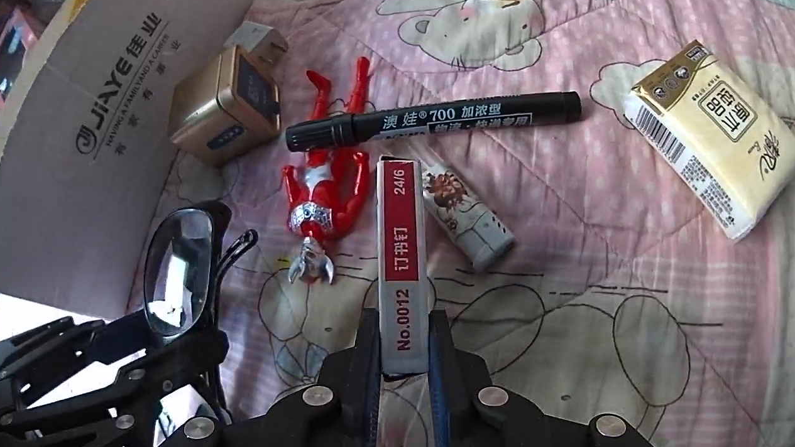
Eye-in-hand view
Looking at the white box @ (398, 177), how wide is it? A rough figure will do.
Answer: ~14 millimetres
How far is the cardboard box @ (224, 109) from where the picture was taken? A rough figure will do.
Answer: ~182 millimetres
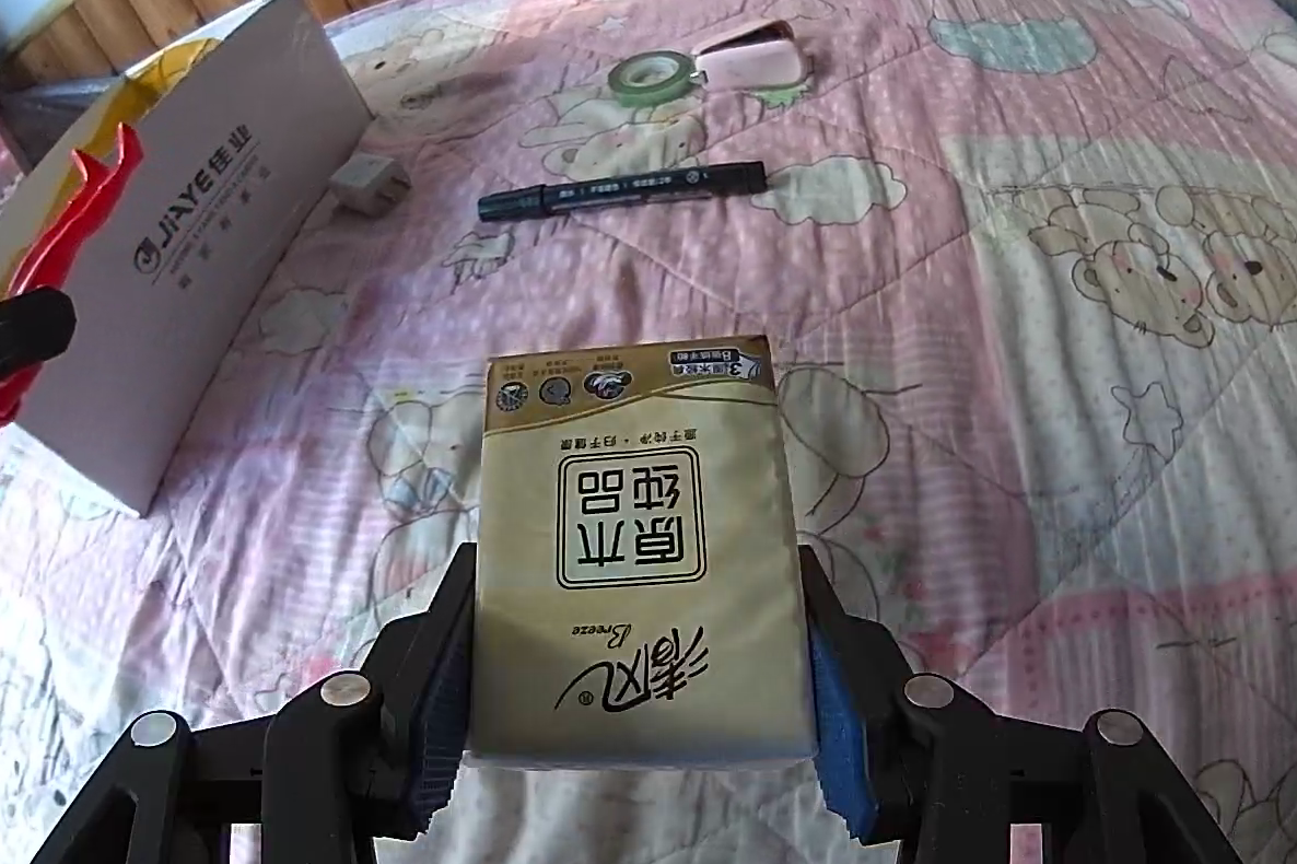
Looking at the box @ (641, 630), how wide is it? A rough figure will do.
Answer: ~49 millimetres
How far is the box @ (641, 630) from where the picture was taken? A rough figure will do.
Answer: ~94 millimetres
